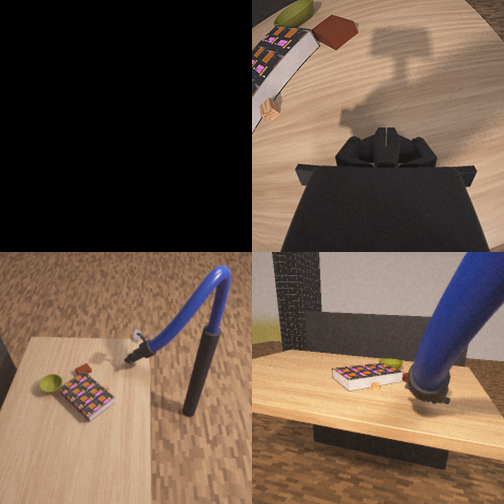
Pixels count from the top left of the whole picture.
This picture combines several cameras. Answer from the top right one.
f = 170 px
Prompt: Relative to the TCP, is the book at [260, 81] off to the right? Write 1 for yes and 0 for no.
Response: 0

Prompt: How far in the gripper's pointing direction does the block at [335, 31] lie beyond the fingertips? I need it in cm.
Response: Something like 12.5 cm.

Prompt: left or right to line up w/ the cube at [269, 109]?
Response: Left, no doubt.

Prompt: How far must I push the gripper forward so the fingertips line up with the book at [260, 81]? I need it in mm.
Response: 71 mm or so.

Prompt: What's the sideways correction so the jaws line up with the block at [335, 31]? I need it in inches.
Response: Best guess: 2.7 in to the left.

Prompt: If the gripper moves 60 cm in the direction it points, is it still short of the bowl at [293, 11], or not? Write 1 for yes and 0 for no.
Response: 0

